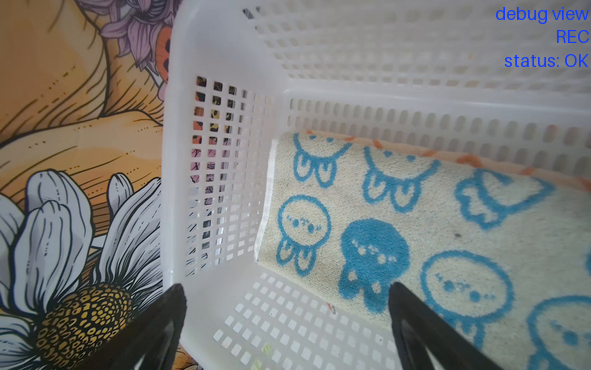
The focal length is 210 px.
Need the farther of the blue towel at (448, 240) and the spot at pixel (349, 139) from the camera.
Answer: the spot at pixel (349, 139)
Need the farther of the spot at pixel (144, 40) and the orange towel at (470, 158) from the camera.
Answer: the spot at pixel (144, 40)
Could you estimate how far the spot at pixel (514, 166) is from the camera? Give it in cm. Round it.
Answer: about 14 cm
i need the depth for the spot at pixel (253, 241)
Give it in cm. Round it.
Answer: about 24 cm
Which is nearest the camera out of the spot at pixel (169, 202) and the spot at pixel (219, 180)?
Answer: the spot at pixel (169, 202)
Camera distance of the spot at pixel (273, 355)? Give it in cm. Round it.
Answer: about 17 cm
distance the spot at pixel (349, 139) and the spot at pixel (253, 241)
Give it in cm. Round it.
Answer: about 15 cm
